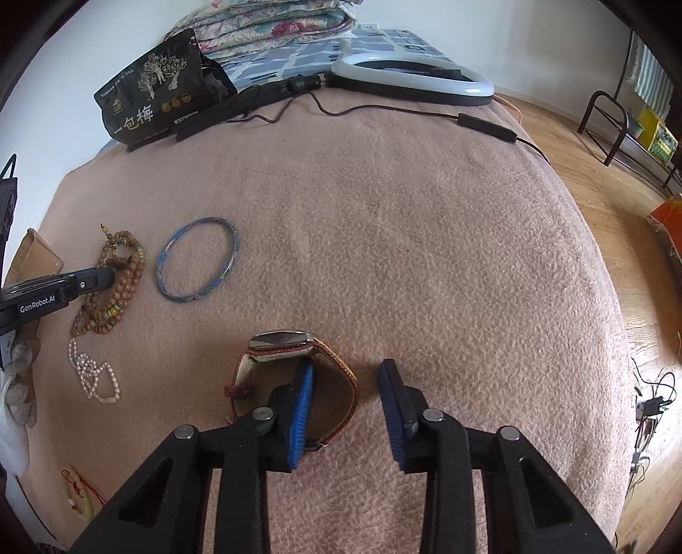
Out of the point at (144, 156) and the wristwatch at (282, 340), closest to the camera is the wristwatch at (282, 340).
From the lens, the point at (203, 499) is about 4.9 centimetres away.
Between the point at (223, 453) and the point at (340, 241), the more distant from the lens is the point at (340, 241).
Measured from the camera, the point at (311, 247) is 15.6 centimetres away.
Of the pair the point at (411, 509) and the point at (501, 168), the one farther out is the point at (501, 168).
